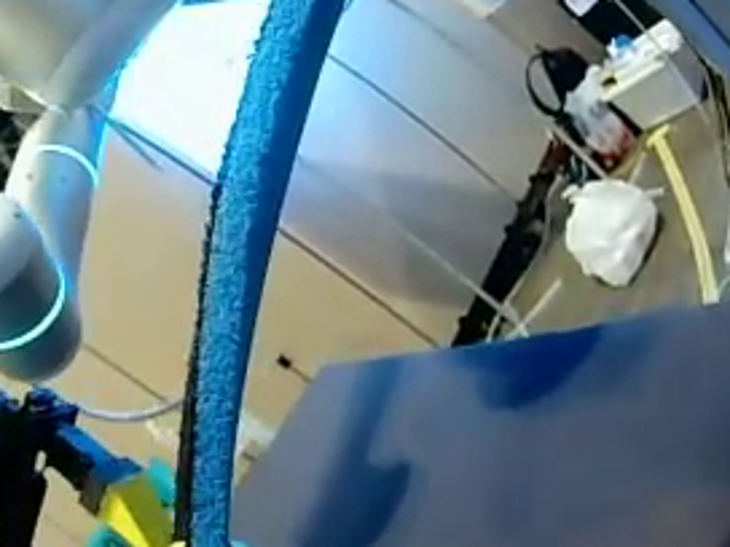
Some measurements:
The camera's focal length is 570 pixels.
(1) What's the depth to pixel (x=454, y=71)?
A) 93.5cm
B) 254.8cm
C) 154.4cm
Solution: B
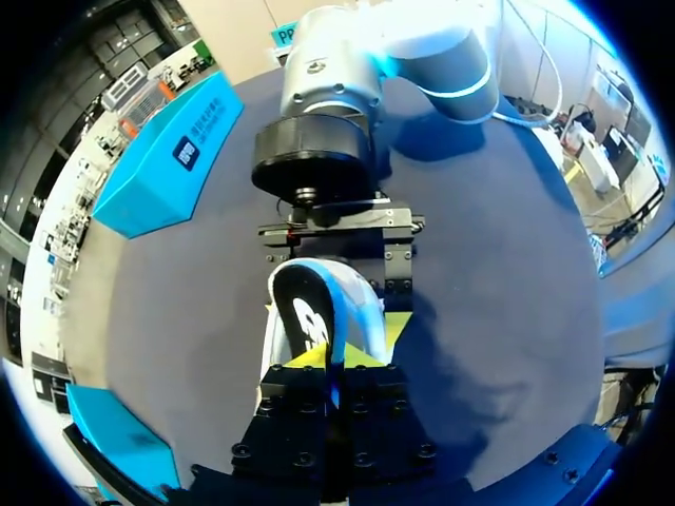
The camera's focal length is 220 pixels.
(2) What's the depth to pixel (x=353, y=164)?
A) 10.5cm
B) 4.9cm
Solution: A
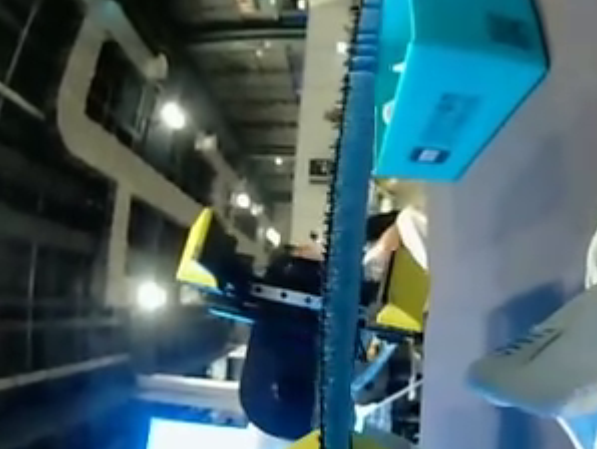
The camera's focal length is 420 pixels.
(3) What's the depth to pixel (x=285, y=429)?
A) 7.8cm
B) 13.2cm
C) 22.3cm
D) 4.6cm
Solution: C
